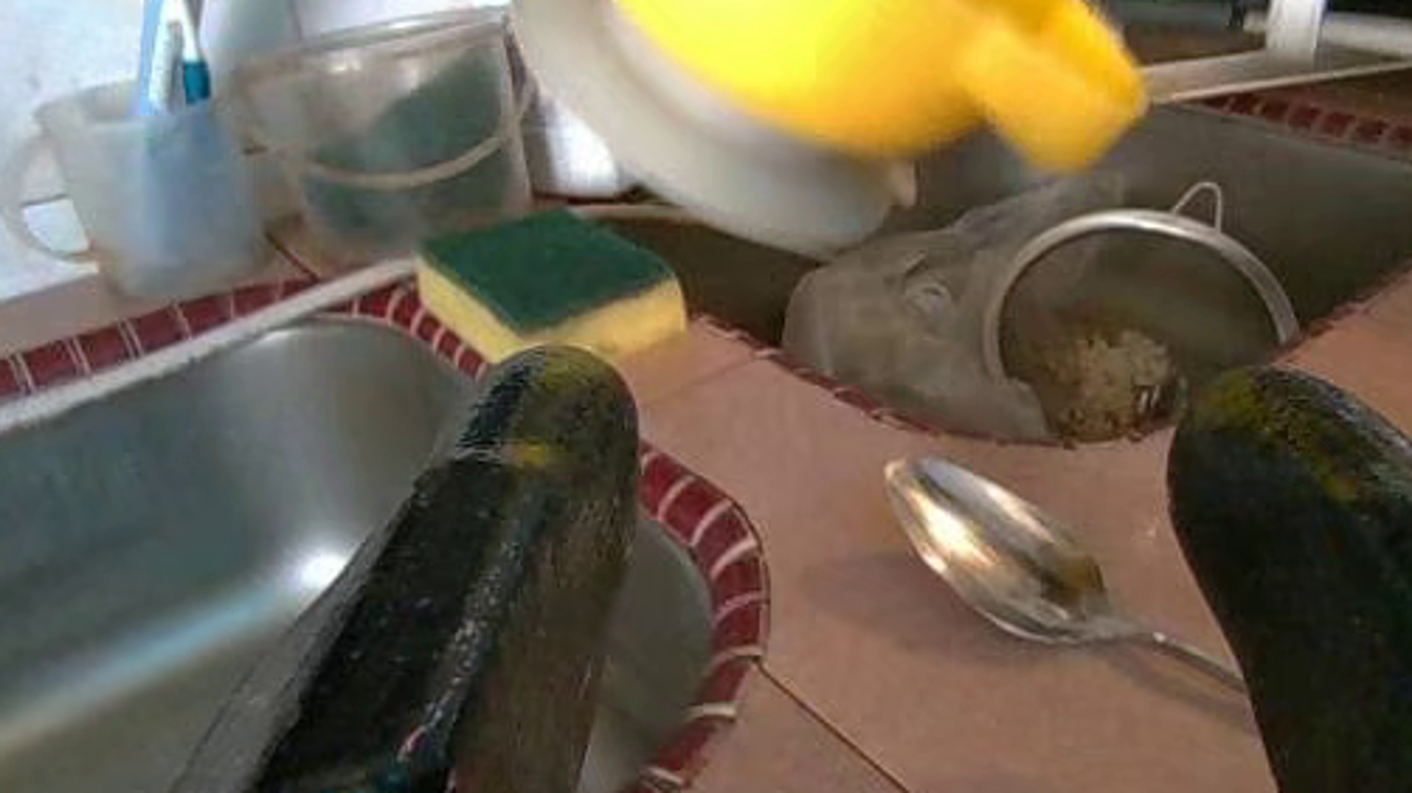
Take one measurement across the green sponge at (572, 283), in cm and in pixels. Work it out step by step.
Real size: about 10.4 cm
Edge pixels: (417, 287), (679, 281)
Apparent size = sqrt((679 - 417)^2 + (287 - 281)^2) = 262 px
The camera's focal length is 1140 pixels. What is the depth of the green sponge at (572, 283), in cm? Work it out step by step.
Distance from the camera = focal length * real size / apparent size = 1140 * 10.4 / 262 = 45.3 cm
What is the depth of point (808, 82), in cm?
20.6
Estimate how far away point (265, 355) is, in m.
0.463
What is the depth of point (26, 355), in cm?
43.9
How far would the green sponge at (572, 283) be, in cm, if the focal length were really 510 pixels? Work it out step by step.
Distance from the camera = focal length * real size / apparent size = 510 * 10.4 / 262 = 20.2 cm
